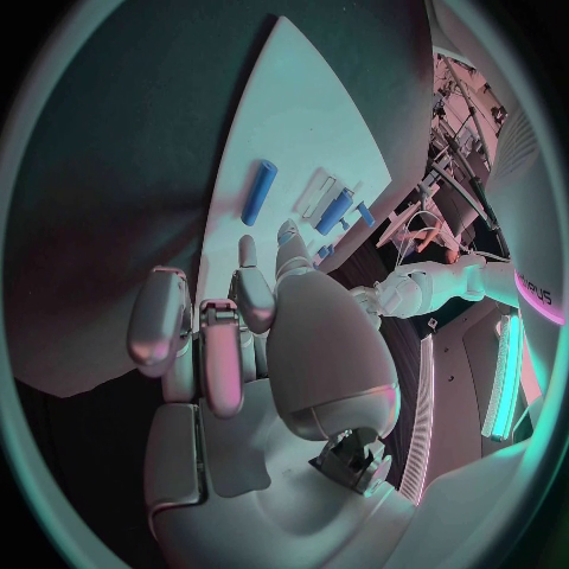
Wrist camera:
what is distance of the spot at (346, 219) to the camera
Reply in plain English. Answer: Roughly 0.315 m from the viewpoint.
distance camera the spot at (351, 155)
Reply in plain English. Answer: I'd estimate 0.165 m.
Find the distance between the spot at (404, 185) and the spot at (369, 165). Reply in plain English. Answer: roughly 0.368 m
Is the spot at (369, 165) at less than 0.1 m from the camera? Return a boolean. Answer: false
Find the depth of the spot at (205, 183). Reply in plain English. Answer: Close to 0.105 m.
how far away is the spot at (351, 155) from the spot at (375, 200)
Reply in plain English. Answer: approx 0.253 m
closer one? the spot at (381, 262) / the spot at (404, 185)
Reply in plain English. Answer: It's the spot at (404, 185).
